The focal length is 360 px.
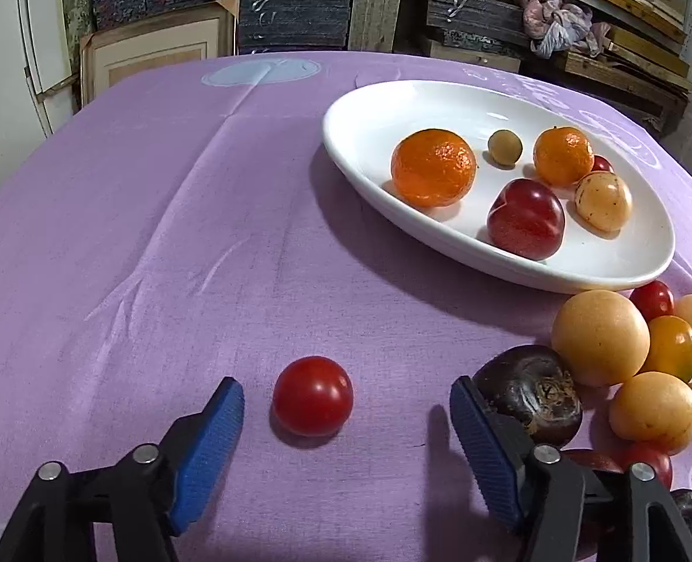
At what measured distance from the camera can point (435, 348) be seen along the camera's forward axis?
0.486ft

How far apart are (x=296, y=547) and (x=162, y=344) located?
0.330 feet

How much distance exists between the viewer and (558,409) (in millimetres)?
107

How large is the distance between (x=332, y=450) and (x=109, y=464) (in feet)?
0.291

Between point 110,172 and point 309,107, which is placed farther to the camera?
point 309,107

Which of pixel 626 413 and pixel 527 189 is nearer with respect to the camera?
pixel 626 413

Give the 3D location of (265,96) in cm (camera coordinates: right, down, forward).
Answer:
(-8.8, -20.0, 34.8)

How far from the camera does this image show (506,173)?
0.238 meters

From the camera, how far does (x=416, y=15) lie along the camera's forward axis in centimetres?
106.1

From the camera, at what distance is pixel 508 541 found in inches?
3.67

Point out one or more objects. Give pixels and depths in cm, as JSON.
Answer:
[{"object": "large pale yellow ball", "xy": [601, 338], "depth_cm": 11.0}, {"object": "dark wrinkled fruit", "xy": [531, 394], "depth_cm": 11.1}, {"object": "dark red plum", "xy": [525, 219], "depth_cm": 15.0}, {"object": "purple cloth", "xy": [142, 254], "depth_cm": 17.9}]

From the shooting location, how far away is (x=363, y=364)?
0.143m

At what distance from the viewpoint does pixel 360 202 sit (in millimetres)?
215

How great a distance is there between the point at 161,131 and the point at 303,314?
10.28 inches

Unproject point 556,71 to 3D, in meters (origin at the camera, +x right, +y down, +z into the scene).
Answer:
(0.784, -0.788, 1.008)

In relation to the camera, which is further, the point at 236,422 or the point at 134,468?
the point at 236,422

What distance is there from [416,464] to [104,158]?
33.7cm

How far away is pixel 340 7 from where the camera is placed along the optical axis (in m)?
0.981
